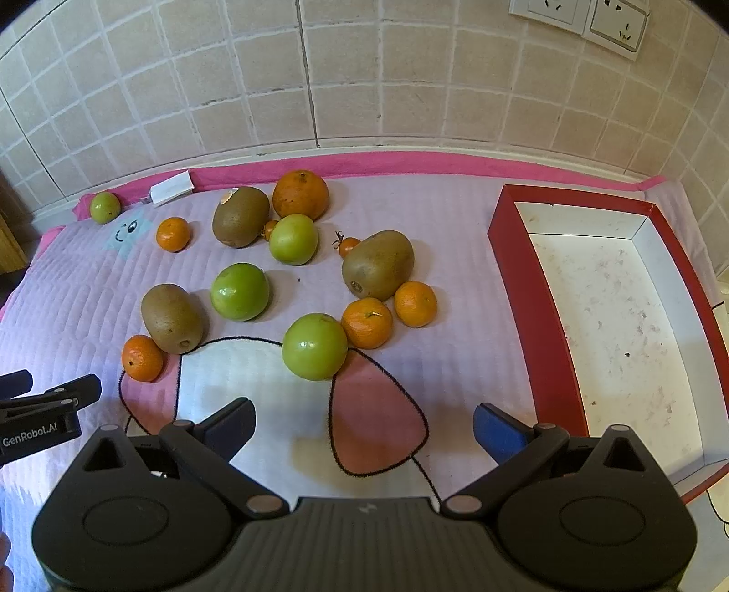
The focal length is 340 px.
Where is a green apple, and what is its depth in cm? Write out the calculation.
Position in the image: (315, 344)
Endpoints: (314, 313), (314, 380)
Size in pixels = 380 - 313 = 67 px
Real size ≈ 5.0 cm
Distance from the camera = focal length * real size / size in pixels = 340 * 5.0 / 67 = 25.4 cm
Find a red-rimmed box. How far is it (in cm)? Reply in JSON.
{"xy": [621, 340], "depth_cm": 27.6}
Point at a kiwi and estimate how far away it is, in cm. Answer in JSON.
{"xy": [241, 214], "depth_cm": 31.0}
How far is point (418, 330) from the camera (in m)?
0.290
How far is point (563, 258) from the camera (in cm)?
32.1
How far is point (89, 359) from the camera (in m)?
0.259
